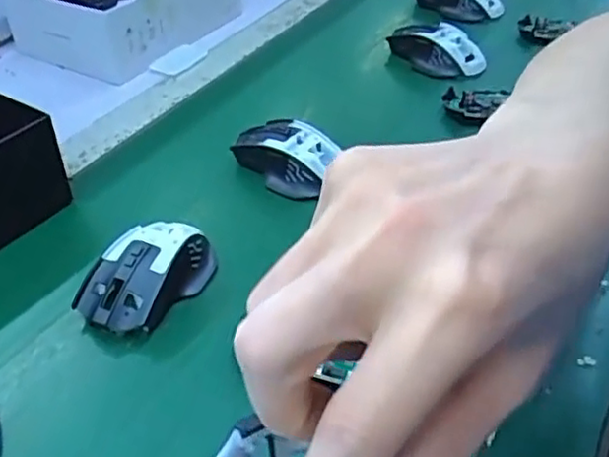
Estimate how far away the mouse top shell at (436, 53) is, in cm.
73.9
